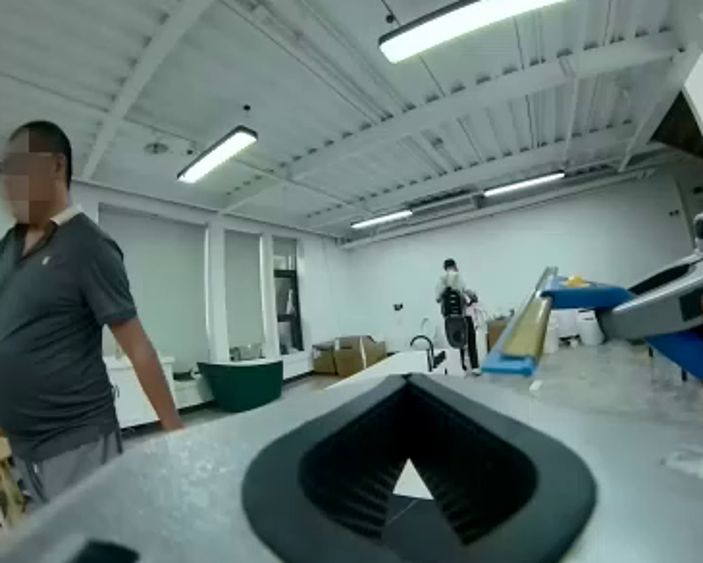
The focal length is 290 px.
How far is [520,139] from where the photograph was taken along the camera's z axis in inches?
114.36

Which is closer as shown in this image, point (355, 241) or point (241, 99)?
point (241, 99)

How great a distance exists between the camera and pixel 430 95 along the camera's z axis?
213.3 cm

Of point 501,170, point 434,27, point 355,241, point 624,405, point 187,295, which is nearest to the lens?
point 434,27

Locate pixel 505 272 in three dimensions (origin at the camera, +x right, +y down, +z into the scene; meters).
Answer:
(2.700, -0.098, 4.681)

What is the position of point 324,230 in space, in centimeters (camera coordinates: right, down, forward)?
(-54.0, -99.2, 565.9)

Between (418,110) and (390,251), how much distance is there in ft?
12.244

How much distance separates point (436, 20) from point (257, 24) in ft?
3.545

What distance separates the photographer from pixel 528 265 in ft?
14.631

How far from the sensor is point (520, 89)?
177.2 centimetres

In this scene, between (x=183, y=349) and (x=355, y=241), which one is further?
(x=355, y=241)

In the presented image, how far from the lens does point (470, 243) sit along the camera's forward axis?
500.1cm

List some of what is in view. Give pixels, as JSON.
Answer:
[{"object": "squeegee", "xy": [526, 321]}]

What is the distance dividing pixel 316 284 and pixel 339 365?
5.394 ft

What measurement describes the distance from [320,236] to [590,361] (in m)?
5.116

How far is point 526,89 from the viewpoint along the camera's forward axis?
5.776 feet

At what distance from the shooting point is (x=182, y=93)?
1.863 m

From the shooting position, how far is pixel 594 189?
3.761 metres
